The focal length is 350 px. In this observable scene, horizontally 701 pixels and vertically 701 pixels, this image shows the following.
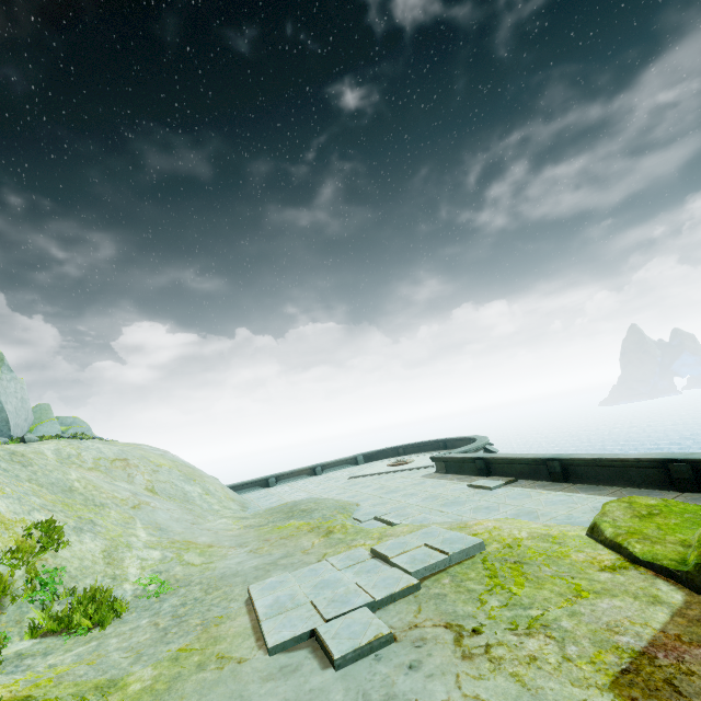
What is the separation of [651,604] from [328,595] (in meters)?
4.31

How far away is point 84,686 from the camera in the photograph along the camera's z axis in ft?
14.6

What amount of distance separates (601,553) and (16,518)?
11.7 metres

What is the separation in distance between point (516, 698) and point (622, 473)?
9851mm

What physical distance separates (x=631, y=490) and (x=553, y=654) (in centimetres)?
875

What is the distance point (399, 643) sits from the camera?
438 centimetres

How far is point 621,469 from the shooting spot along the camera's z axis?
10523 mm

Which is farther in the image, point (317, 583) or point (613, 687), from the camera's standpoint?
point (317, 583)

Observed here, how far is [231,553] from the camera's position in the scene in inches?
371

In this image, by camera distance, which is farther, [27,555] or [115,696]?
[27,555]

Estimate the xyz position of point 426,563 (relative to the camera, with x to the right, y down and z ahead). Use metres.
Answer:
(1.30, 3.65, 6.01)

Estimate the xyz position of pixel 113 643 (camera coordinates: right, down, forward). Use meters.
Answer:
(-3.79, 4.69, 5.61)

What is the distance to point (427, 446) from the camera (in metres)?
29.3

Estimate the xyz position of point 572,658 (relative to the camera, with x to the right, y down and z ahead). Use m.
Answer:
(2.25, 3.13, 3.56)

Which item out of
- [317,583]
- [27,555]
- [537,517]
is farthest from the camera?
[537,517]

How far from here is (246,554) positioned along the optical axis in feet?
29.9

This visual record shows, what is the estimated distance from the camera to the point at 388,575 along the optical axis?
596cm

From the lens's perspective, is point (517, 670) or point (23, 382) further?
point (23, 382)

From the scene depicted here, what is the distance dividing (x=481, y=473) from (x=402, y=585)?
37.5 feet

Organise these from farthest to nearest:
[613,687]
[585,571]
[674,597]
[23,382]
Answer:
[23,382] > [585,571] > [674,597] > [613,687]

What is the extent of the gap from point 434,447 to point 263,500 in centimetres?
1444

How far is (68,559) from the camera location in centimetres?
770

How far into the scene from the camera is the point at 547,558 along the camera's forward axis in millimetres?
5734
